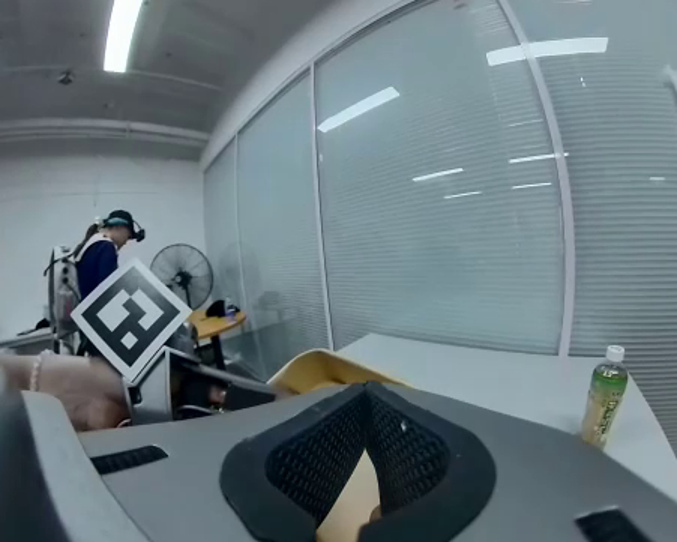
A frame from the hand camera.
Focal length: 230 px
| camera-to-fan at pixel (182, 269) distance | 234cm |
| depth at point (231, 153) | 197cm |
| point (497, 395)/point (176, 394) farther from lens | Point (497, 395) |
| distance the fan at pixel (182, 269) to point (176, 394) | 277cm |
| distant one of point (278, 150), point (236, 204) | Point (236, 204) |
